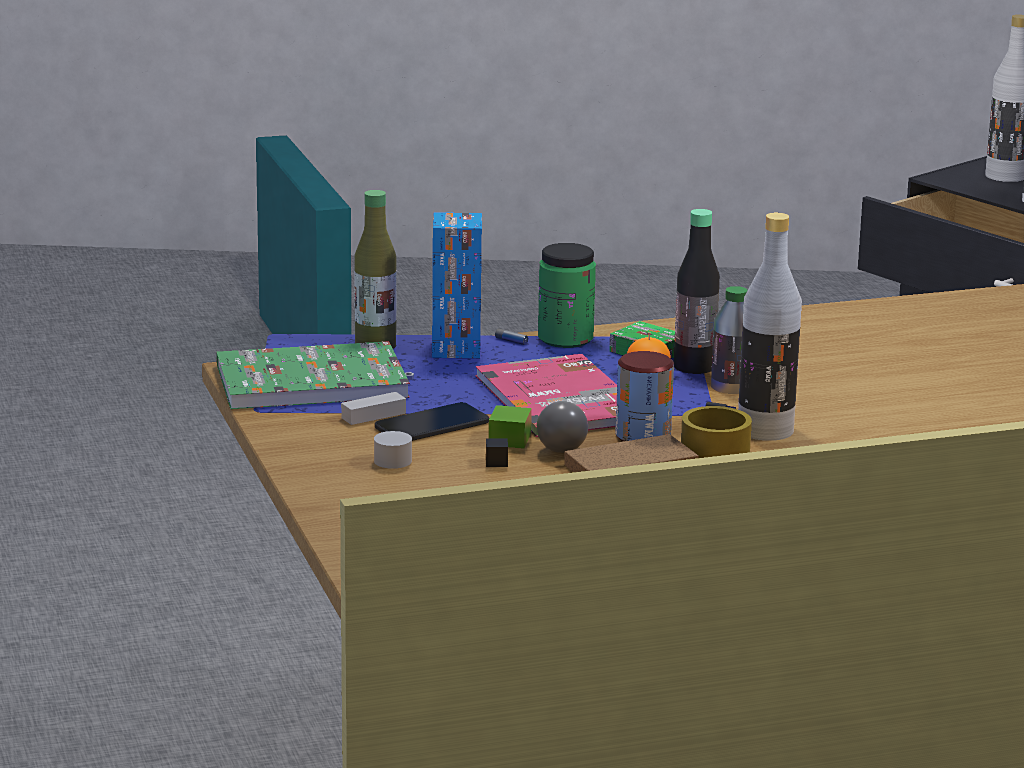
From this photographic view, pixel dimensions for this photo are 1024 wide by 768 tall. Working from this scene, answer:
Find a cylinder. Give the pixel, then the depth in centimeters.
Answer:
[392,449], 327.2 centimeters

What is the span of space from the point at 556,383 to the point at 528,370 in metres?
0.062

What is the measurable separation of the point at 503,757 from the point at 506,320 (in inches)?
125.59

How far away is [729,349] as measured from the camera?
3.524 metres

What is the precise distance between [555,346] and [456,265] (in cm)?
20.8

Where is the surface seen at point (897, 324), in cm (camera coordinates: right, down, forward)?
(58.0, -8.9, 382.6)

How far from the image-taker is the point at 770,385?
11.030ft

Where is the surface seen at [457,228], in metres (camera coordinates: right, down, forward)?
(-0.077, -0.219, 3.587)

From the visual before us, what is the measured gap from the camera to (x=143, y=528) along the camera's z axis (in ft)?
16.343

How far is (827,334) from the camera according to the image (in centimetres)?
378.0

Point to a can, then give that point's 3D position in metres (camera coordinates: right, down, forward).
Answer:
(644,395), at (0.174, 0.015, 3.335)

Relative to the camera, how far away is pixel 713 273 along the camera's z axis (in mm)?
3574

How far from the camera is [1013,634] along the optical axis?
317.2 centimetres

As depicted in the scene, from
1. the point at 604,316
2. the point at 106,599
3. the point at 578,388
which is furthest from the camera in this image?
the point at 604,316

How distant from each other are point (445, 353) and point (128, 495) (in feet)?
5.392

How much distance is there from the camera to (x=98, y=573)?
4.789m

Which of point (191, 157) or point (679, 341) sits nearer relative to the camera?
point (679, 341)

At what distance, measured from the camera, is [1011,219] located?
4705 millimetres
